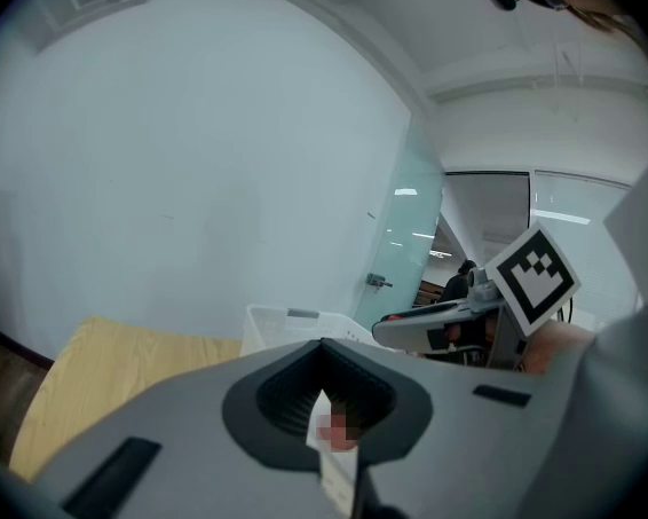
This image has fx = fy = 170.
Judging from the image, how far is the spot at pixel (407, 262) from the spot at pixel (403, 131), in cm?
Somewhere around 111.4 centimeters.
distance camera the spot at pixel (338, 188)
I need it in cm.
93.6 centimeters, roughly.
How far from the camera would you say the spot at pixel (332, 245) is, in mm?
About 1008 millimeters from the camera.
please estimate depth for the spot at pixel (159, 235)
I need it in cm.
Estimated at 51.3 centimeters.
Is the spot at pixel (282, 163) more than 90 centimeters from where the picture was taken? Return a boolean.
false
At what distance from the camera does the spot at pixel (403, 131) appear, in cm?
That's 116.3 centimeters.
